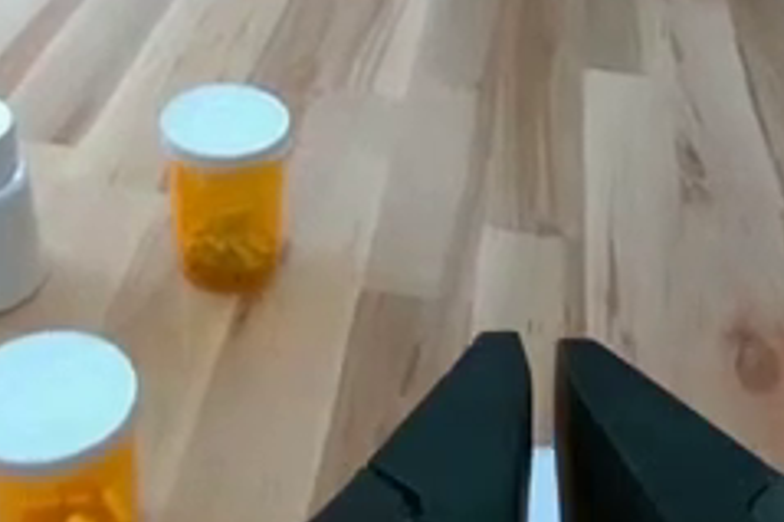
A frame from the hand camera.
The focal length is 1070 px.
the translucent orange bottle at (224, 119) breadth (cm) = 3.9
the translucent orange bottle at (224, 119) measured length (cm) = 7.7
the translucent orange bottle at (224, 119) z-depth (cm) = 37.7
